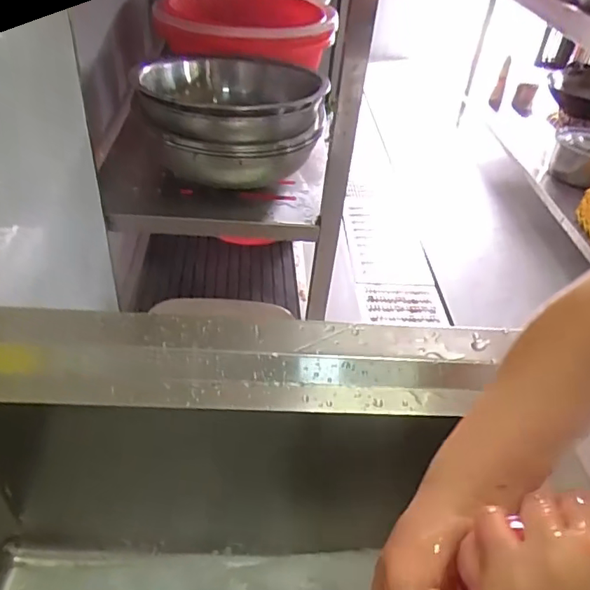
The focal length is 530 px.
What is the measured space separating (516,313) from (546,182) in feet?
2.109

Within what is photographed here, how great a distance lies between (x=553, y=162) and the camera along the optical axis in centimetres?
218.4

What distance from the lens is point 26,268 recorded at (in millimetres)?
994

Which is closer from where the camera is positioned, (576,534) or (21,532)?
(576,534)

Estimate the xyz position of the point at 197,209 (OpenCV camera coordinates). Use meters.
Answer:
(-0.181, -0.160, 0.990)

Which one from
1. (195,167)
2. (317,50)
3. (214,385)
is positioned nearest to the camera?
(214,385)

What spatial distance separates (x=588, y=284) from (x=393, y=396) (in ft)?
0.664

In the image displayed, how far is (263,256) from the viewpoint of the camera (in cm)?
148.3

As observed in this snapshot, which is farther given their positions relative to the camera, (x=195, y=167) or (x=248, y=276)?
(x=248, y=276)

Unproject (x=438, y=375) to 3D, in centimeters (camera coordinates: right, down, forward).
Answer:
(13.9, 7.7, 51.0)

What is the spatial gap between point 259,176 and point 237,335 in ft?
1.879

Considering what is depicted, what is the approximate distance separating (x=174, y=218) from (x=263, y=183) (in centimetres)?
19.4

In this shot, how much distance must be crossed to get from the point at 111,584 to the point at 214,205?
65.9cm

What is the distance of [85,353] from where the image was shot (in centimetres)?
47.9

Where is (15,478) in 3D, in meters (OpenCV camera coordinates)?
(-0.292, 0.192, 0.555)

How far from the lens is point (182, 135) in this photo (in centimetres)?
91.4

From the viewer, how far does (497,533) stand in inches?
11.15

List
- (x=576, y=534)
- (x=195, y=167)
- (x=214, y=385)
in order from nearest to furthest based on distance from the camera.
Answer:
(x=576, y=534), (x=214, y=385), (x=195, y=167)

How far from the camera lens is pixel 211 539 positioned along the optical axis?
0.631m

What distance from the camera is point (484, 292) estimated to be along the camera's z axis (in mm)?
1910

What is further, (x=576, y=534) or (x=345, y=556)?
(x=345, y=556)

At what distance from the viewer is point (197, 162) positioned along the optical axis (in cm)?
95.7

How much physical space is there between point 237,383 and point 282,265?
1.056 meters
